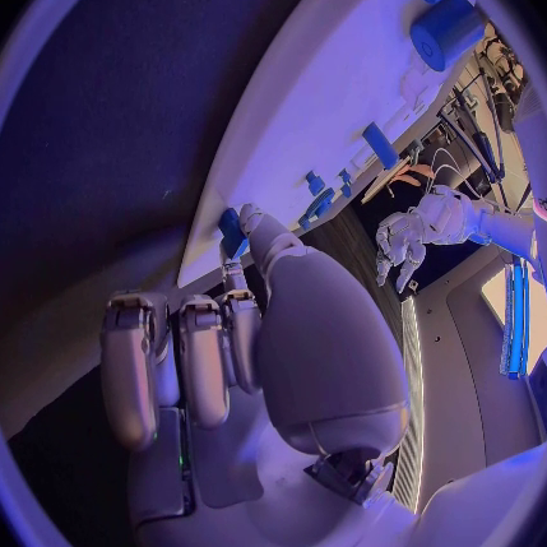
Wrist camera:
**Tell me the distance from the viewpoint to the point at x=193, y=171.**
About 8 cm.

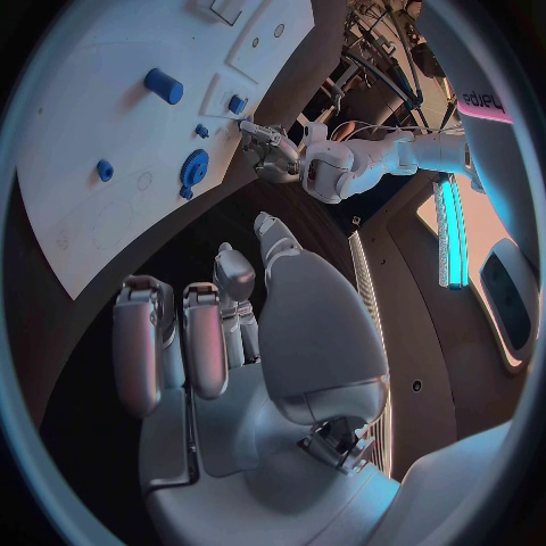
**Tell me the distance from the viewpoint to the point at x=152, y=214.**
About 20 cm.

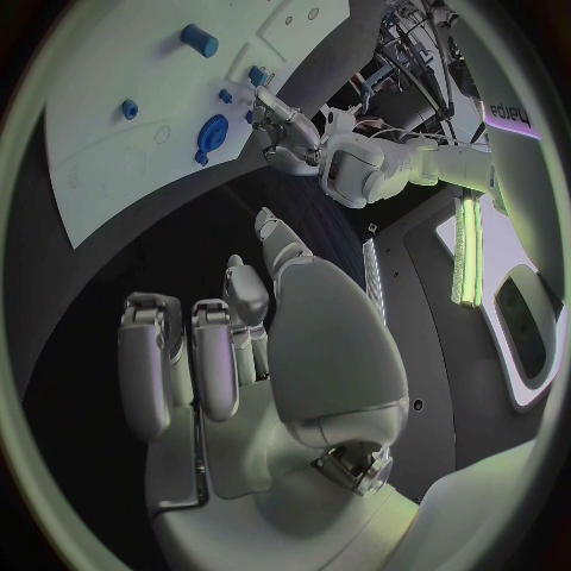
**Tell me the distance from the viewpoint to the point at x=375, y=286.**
About 198 cm.

